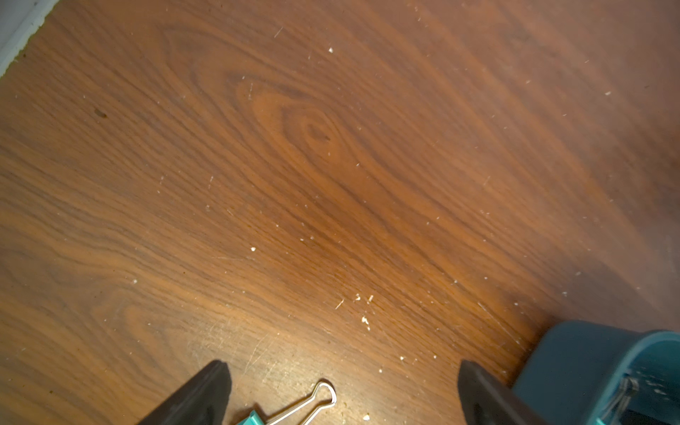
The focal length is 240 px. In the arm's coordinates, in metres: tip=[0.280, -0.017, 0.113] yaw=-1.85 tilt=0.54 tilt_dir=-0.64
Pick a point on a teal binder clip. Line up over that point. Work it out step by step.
Teal binder clip: at (298, 406)
Spot straight below the gripper: (314, 299)
Gap right in the picture ≈ -0.011 m
Gap up in the picture ≈ -0.076 m
Picture right, in the arm's axes = (cos(yaw), sin(yaw)) = (cos(-1.85), sin(-1.85)) = (-0.276, -0.961)
Picture up, in the arm's axes = (-sin(yaw), cos(yaw)) = (0.961, -0.276)
Move = gap right × picture right + gap up × picture up = -0.011 × (-0.276, -0.961) + (-0.076) × (0.961, -0.276) = (-0.070, 0.032) m
Target = tip + move = (0.280, -0.017) + (-0.070, 0.032) = (0.210, 0.015) m
Length of the move = √((-0.070)² + 0.032²) = 0.077 m
Lined up to begin with (within 0.02 m)? 0.077 ≥ 0.02, so no
